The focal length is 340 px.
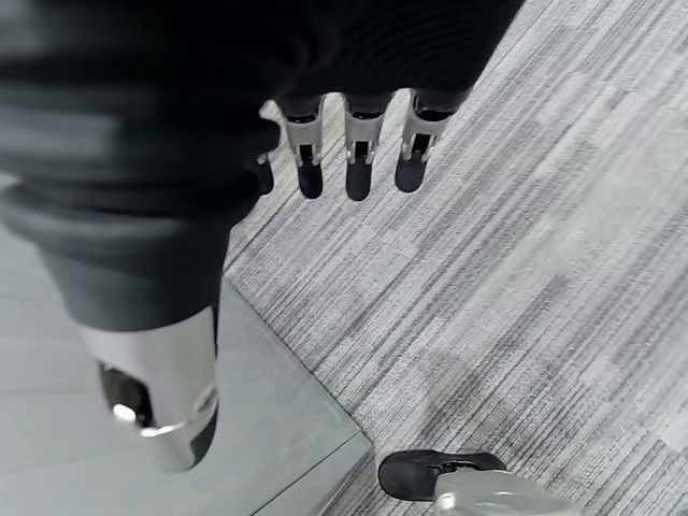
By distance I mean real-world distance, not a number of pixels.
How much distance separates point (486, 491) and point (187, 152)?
39.0 cm

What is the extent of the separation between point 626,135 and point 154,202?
732 millimetres

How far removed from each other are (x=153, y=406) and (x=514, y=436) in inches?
22.62

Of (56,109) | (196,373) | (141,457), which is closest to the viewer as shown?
(56,109)

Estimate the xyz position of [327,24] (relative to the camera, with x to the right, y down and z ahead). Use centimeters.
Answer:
(0.0, -4.8, 6.5)

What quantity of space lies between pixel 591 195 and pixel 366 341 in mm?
433

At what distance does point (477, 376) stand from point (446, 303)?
12.4 centimetres

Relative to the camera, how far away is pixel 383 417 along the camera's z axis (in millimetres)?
566

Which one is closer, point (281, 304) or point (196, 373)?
point (196, 373)

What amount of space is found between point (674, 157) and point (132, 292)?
74.6 centimetres

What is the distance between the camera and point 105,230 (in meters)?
0.054

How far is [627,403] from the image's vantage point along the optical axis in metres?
0.466

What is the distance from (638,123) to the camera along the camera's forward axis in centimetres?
53.4

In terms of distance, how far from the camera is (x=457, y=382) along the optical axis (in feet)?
1.773

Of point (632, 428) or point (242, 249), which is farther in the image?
point (242, 249)

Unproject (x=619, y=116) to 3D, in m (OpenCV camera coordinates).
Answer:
(0.479, -0.257, 0.545)

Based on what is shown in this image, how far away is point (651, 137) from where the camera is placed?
1.718 feet

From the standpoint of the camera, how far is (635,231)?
0.505 metres

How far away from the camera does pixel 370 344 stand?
0.598 metres

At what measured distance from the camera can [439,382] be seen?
0.550 m

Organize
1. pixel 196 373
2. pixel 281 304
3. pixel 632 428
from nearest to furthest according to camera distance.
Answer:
1. pixel 196 373
2. pixel 632 428
3. pixel 281 304

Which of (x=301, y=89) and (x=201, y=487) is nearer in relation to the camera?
(x=301, y=89)

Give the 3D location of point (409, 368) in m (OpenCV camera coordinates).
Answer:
(0.139, 0.158, 0.569)
